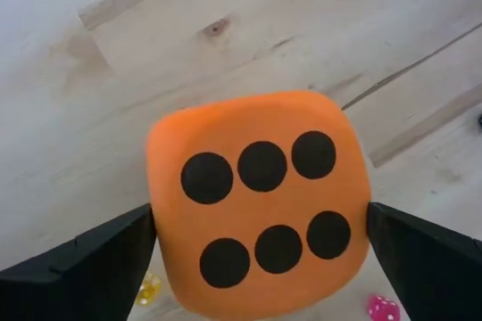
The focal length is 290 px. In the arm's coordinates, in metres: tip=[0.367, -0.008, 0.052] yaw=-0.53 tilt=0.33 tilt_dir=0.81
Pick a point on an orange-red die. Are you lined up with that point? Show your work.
Orange-red die: at (259, 184)
Going straight down, the gripper lands at: (264, 213)
Offset right in the image ≈ -0.003 m
Offset up in the image ≈ 0.012 m
Image right, in the arm's axes = (cos(yaw), sin(yaw)) = (cos(-0.53), sin(-0.53)) = (0.863, -0.506)
Image up, in the arm's axes = (-sin(yaw), cos(yaw)) = (0.506, 0.863)
Move = offset right × image right + offset up × image up = -0.003 × (0.863, -0.506) + 0.012 × (0.506, 0.863) = (0.003, 0.012) m
Goal = tip + move = (0.367, -0.008) + (0.003, 0.012) = (0.370, 0.004) m
Distance to move = √(0.003² + 0.012²) = 0.012 m
Lined up (within 0.02 m)? 0.012 < 0.02, so yes
